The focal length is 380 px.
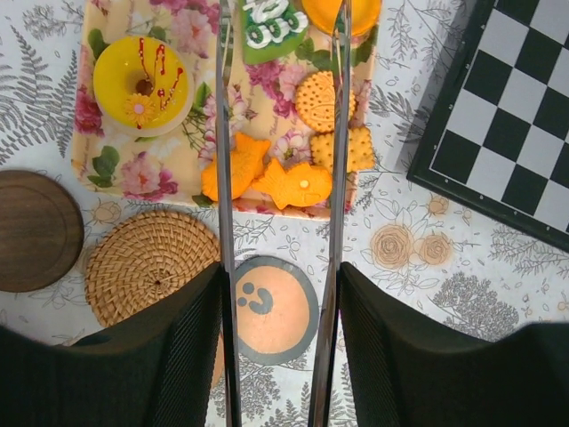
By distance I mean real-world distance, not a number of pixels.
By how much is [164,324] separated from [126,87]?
0.735 ft

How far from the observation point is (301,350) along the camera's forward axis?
322 mm

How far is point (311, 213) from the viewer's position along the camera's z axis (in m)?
0.303

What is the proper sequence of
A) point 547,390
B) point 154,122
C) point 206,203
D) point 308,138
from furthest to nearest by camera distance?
point 308,138, point 206,203, point 154,122, point 547,390

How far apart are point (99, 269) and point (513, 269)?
1.169 ft

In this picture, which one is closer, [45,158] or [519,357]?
[519,357]

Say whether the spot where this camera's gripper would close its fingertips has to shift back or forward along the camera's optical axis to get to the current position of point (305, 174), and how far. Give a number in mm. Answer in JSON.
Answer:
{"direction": "forward", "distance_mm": 137}

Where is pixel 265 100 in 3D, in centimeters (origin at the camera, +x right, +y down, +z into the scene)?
(-1.5, -8.9, 30.0)

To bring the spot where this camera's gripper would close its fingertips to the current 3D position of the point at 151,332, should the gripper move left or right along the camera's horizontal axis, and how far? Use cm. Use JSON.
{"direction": "left", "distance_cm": 2.6}

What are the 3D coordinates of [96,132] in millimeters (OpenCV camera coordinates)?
(-139, -60, 283)

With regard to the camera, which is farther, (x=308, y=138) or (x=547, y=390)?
(x=308, y=138)

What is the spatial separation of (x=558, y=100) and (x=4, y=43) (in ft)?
1.442

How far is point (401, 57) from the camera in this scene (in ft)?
1.051

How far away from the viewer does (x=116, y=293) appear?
285 millimetres

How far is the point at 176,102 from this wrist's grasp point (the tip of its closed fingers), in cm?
16.7

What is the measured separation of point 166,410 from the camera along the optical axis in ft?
0.236

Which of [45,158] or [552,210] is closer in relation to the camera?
[45,158]

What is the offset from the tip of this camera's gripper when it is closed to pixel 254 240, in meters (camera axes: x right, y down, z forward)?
(-0.023, 0.002, 0.161)

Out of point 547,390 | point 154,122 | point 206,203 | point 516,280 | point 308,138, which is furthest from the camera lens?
point 516,280

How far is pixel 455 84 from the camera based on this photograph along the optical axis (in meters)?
0.308

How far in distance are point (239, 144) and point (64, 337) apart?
20.0 cm

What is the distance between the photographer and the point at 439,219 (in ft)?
1.098

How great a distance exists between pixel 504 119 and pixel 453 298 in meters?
0.160

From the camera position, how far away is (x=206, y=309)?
10.7cm

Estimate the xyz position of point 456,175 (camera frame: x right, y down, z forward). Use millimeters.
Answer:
(141, -31, 312)

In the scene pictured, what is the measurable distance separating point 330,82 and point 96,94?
168mm

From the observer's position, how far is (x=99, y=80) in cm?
25.6
